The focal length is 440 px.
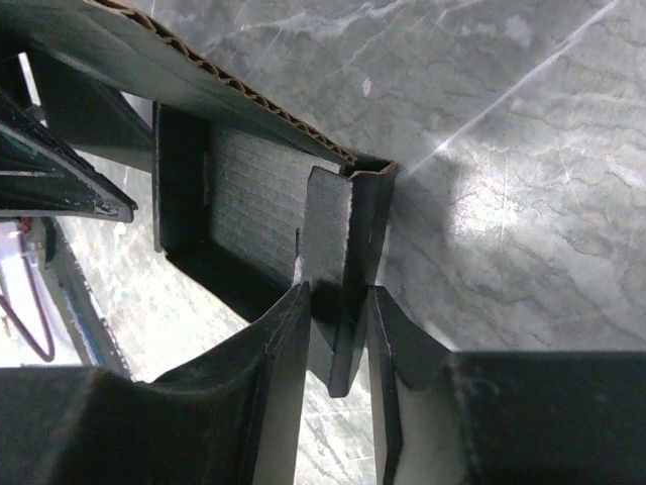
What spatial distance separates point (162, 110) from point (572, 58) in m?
0.172

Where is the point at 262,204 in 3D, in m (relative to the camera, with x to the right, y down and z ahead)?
(-0.027, -0.017, 0.202)

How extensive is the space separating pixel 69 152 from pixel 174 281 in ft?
0.380

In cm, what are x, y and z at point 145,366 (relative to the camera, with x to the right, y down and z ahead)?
(-14.7, 10.3, 37.7)

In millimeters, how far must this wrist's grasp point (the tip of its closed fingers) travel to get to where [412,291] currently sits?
27

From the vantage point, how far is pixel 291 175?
0.603 feet

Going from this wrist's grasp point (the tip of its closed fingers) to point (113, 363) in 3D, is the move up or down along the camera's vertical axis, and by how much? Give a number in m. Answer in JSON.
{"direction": "down", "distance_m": 0.099}

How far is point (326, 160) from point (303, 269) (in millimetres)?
42

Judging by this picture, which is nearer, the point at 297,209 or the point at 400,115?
the point at 400,115

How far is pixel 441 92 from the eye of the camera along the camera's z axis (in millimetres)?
132

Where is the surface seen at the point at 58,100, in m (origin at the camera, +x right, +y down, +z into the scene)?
(-0.144, -0.077, 0.248)

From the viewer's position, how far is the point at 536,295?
12.2 cm

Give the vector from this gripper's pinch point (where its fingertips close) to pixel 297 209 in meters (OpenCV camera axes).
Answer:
(-0.017, -0.032, 0.037)

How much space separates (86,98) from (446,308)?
216 millimetres

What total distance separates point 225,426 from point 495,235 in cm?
10.0

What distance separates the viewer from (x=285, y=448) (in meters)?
0.099

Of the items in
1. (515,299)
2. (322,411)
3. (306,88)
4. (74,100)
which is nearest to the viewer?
(515,299)

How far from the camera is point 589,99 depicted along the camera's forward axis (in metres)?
0.103

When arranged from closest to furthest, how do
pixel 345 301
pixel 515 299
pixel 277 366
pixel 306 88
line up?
1. pixel 277 366
2. pixel 515 299
3. pixel 345 301
4. pixel 306 88

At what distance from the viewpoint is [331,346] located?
155mm

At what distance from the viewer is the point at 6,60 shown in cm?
23.3

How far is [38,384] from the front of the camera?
0.114 feet

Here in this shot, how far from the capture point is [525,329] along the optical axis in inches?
4.97

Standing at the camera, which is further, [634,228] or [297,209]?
[297,209]

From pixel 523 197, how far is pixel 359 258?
0.053 meters

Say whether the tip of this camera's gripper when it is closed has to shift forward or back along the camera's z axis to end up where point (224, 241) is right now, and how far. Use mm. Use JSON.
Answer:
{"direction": "forward", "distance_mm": 86}

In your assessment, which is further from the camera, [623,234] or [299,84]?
[299,84]
